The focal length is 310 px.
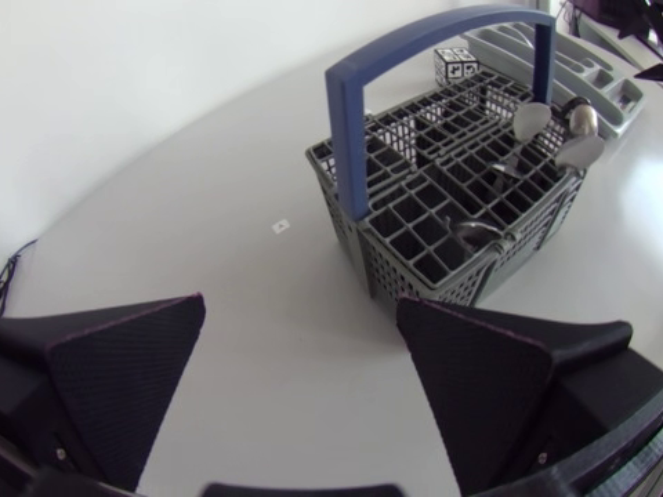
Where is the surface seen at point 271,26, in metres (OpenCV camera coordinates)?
(-0.115, -0.458, 0.522)

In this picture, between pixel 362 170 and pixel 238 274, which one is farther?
pixel 238 274

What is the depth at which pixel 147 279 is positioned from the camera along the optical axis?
1.142 feet

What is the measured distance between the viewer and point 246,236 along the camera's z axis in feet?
1.167

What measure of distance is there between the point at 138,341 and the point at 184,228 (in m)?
0.361

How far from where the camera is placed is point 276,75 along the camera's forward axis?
23.89 inches

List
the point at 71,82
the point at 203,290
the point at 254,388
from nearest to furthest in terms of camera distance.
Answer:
the point at 254,388, the point at 203,290, the point at 71,82

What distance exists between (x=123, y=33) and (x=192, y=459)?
0.642m

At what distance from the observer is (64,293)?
14.37 inches

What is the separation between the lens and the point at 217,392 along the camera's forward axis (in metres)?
0.256

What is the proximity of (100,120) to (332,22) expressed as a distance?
21.63 inches

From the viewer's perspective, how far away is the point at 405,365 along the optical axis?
244mm

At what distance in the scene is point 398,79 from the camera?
0.496 m

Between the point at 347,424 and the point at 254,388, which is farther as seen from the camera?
the point at 254,388

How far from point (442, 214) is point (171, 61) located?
1.873ft

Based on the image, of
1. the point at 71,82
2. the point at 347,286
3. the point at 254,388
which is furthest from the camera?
the point at 71,82

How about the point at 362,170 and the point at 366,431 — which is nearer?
the point at 362,170

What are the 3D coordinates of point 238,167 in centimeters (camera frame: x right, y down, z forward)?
(-13.7, -11.9, 43.6)

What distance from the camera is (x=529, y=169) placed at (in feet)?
0.596

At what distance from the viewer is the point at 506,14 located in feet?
0.433

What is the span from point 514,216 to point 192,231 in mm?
362

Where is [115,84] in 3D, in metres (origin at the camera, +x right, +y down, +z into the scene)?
(-0.398, -0.301, 0.421)

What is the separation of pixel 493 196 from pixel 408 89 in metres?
0.381
